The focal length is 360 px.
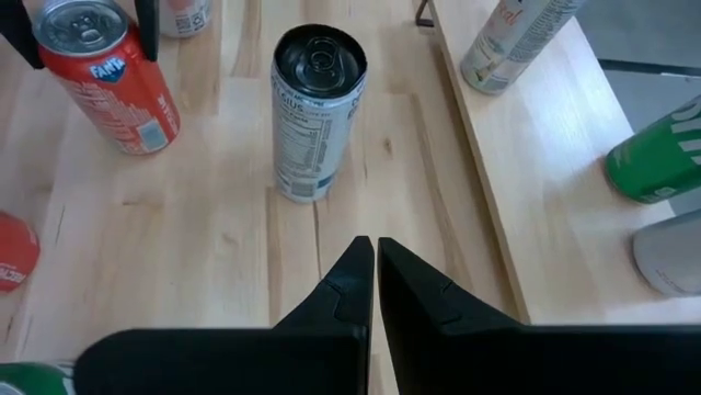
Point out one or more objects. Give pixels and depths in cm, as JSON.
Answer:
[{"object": "slim white can", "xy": [315, 110], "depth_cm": 20.5}]

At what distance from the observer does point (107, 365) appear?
34 millimetres

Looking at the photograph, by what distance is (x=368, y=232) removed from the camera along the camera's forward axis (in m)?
0.336

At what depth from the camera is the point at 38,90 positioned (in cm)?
33.1

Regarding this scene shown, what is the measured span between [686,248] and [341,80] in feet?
0.975

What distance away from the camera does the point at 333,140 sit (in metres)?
0.239

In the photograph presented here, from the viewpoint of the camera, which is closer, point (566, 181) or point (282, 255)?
point (282, 255)

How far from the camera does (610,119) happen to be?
0.387 m

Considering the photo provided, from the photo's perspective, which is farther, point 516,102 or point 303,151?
point 516,102

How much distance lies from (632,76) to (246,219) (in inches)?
84.52

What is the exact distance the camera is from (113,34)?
228mm

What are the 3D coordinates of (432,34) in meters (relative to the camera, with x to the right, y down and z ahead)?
(0.108, -0.207, 0.457)

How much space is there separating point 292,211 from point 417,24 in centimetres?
30.3

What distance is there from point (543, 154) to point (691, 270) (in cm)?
14.5

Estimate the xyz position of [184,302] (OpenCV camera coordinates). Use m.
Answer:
(-0.132, 0.086, 0.284)

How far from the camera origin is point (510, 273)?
11.93 inches

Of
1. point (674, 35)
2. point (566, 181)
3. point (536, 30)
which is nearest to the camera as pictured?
point (536, 30)

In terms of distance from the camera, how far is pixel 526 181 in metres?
0.334
